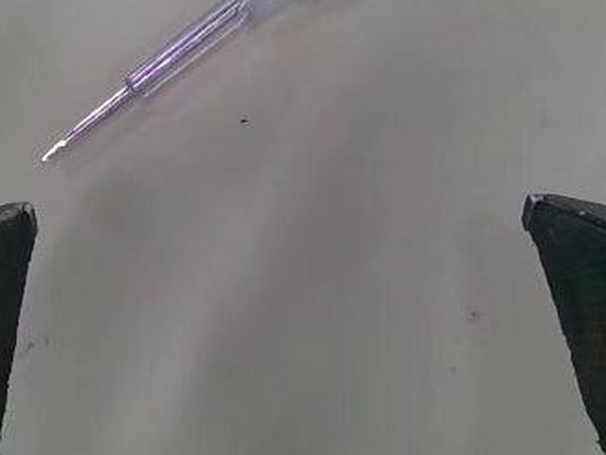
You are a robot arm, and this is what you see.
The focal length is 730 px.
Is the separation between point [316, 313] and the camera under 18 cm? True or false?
True.
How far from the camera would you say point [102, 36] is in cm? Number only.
13.5
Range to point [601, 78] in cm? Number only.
13.9
